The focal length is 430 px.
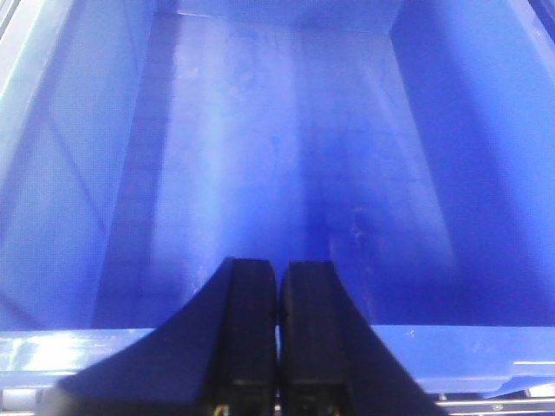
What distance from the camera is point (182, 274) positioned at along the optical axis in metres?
0.352

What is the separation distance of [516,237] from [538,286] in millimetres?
39

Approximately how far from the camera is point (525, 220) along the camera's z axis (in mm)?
312

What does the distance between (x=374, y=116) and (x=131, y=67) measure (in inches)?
10.44

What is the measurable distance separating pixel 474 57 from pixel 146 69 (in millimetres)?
332

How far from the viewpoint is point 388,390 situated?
0.067m

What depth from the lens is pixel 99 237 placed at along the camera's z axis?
1.108ft

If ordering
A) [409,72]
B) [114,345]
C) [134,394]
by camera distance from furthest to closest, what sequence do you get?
[409,72], [114,345], [134,394]

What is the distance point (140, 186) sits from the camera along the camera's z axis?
39.3 centimetres

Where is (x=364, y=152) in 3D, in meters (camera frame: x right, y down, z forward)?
(0.102, -0.040, 0.454)

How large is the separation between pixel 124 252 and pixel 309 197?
174mm

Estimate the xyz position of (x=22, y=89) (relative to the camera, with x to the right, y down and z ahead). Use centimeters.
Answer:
(-12.5, -5.1, 22.0)

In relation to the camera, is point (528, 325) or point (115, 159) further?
point (115, 159)

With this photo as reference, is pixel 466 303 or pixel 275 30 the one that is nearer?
pixel 466 303

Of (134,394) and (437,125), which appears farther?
(437,125)

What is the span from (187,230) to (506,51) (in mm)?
299

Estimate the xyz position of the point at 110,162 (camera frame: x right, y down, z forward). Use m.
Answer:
(-0.133, -0.023, 0.363)

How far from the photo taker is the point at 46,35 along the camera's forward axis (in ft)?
0.804

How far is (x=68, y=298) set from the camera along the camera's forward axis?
279 mm

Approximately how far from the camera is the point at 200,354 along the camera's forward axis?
7.0 centimetres

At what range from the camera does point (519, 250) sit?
1.038ft

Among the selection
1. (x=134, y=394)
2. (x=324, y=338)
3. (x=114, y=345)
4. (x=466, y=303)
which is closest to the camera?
(x=134, y=394)

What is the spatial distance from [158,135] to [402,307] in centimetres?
27.8
